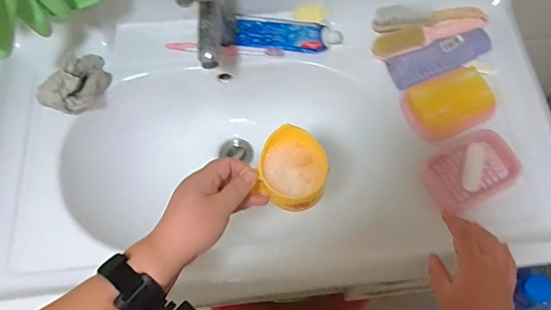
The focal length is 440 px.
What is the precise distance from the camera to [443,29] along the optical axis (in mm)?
694

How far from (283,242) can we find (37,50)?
474 mm

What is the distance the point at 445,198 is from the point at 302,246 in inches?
8.28

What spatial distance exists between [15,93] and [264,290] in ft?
1.539

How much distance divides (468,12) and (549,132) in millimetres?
222

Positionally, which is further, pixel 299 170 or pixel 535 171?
pixel 535 171

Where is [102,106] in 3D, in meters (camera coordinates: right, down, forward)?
(-0.261, -0.072, 0.701)

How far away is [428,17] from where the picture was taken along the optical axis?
654mm

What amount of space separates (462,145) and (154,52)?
51.2cm

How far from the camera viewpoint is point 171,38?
2.477 ft

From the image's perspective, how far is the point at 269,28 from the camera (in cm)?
71.7

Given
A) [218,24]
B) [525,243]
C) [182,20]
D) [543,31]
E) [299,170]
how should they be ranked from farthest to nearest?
[543,31], [182,20], [218,24], [525,243], [299,170]

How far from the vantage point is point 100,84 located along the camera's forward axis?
0.683 metres

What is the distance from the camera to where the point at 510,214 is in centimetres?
56.4

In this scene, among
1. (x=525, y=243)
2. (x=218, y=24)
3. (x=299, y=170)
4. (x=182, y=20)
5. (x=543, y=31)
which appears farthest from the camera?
(x=543, y=31)

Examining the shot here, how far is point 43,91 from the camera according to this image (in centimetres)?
65.8

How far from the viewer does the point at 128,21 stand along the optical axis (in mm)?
717

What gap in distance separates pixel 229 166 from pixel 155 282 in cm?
13.5

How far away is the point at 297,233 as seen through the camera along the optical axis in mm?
604

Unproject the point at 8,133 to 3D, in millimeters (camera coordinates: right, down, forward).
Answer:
(-372, -29, 655)

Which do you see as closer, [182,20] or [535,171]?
[535,171]

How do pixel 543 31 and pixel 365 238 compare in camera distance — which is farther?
pixel 543 31

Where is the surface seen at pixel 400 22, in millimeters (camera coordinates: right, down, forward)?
(193, -202, 668)
